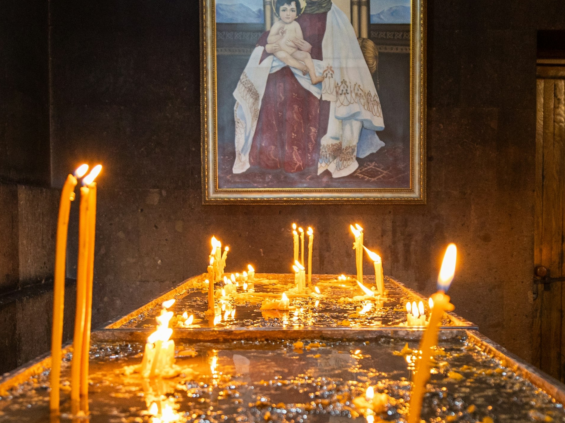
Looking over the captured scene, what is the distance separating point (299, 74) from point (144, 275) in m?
1.85

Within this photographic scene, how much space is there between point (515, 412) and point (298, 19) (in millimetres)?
4006

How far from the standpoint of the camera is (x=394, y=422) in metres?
1.11

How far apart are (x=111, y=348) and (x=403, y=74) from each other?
3.52 m

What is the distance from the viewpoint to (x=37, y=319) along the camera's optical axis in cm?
414

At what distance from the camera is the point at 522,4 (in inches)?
186

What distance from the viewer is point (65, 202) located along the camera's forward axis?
1.18 m

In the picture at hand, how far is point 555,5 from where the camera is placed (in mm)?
4723

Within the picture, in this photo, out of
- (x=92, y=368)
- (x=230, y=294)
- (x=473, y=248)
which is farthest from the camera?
(x=473, y=248)

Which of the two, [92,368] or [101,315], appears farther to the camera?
[101,315]

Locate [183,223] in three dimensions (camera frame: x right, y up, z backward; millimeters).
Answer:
(-724, -96, -4672)

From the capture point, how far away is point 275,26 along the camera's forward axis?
186 inches

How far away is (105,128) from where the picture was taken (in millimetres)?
4735

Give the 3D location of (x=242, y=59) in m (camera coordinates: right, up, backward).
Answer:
(-0.29, 1.09, -4.70)

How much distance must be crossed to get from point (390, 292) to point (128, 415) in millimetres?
1895

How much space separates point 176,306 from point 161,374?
1.07 meters

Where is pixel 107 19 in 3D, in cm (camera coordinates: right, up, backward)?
(-127, 139, -476)

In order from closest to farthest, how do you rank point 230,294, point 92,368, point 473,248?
point 92,368
point 230,294
point 473,248

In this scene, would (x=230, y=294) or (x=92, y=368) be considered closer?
(x=92, y=368)

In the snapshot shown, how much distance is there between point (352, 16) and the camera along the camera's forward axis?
15.5 feet

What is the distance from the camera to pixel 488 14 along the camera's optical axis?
4.72 meters

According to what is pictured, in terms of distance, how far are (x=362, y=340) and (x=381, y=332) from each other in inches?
2.9
